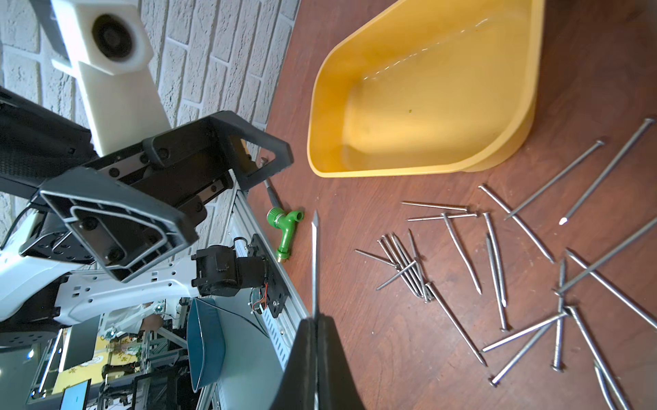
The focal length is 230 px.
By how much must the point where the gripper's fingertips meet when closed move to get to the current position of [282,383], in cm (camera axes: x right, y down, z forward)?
(-1.0, -0.3, -3.1)

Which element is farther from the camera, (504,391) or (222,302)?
(222,302)

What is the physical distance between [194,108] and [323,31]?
0.367 metres

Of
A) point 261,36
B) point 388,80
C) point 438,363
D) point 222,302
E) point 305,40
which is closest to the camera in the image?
point 438,363

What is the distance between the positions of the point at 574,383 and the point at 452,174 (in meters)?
0.164

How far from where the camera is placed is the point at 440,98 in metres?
0.241

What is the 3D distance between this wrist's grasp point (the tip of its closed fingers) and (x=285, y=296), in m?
0.377

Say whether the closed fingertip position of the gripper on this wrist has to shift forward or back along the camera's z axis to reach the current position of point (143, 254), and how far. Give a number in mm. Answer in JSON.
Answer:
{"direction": "forward", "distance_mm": 29}

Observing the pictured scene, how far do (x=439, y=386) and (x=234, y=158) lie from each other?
0.903 ft

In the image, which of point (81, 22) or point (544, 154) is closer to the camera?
point (81, 22)

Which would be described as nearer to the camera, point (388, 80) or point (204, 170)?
point (204, 170)

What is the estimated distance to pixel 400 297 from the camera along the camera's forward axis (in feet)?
0.866

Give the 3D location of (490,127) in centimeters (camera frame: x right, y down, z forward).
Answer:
(15.5, -6.1, 20.5)

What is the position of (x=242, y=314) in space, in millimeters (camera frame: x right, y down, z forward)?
(-194, 277, 602)

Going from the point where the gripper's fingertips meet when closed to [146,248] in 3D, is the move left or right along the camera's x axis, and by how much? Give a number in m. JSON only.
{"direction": "left", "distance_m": 0.097}

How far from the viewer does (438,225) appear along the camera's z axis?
0.772ft

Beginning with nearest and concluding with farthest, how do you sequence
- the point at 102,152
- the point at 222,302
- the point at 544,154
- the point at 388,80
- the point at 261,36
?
1. the point at 102,152
2. the point at 544,154
3. the point at 388,80
4. the point at 261,36
5. the point at 222,302

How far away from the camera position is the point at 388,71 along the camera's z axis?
0.296 m

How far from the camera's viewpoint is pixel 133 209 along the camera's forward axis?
0.353 ft

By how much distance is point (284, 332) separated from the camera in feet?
1.455

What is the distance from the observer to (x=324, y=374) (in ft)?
0.217

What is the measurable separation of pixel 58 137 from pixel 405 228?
30.5cm

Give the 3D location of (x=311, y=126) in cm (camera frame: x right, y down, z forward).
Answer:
(-0.8, -9.8, 32.5)

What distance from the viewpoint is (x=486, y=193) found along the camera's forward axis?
0.672 ft

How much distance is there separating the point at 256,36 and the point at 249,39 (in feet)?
0.070

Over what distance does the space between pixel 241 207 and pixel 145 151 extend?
21.22 inches

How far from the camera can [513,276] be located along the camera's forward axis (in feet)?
0.609
